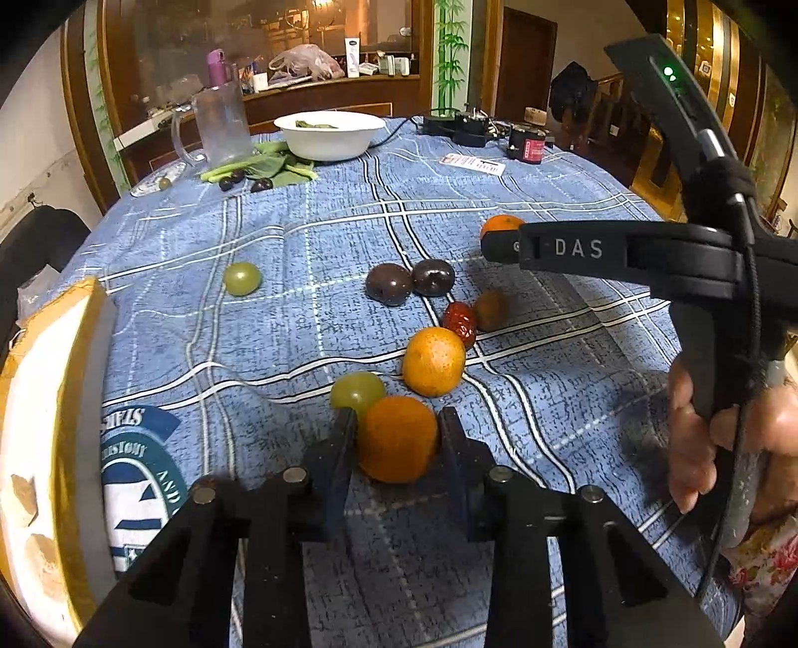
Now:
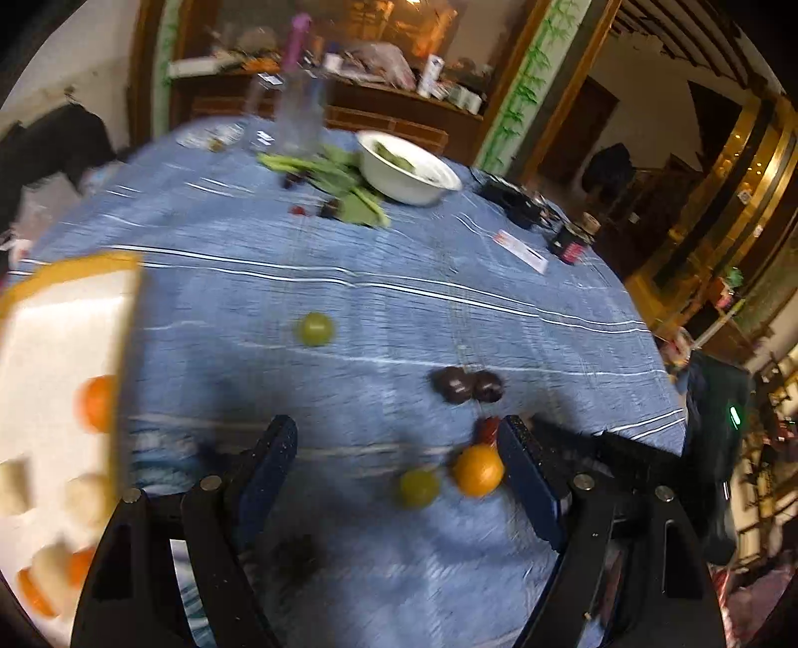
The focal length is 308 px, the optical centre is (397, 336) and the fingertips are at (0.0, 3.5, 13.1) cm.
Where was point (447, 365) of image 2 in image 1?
[376, 266]
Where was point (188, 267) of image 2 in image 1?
[143, 278]
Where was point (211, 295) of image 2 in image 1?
[161, 290]
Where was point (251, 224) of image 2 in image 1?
[188, 223]
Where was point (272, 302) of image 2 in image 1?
[210, 276]
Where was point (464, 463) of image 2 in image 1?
[408, 356]
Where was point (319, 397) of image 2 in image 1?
[247, 335]
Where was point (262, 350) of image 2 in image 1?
[200, 313]
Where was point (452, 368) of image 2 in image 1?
[379, 265]
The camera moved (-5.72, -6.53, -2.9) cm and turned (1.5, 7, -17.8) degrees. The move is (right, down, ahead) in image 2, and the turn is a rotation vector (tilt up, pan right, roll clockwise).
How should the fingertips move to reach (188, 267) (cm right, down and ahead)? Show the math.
In image 1: (143, 278)
Lens distortion: too large to triangulate
Depth by eye ≈ 21.2 cm
Right of the camera ≈ -17.7 cm
Down from the camera ≈ -5.8 cm
Offset = (right, down, depth) - fingertips = (-17.7, -5.8, 21.2) - (0.0, 3.5, 13.1) = (-17.7, -9.3, 8.1) cm
Between the fingers? no
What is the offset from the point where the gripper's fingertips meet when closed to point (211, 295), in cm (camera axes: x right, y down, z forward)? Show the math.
In image 1: (161, 290)
Lens distortion: too large to triangulate
Depth by eye ≈ 20.7 cm
Right of the camera ≈ -14.5 cm
Down from the camera ≈ -3.2 cm
Offset = (right, down, depth) - fingertips = (-14.5, -3.2, 20.7) - (0.0, 3.5, 13.1) = (-14.5, -6.7, 7.6) cm
Between the fingers? no
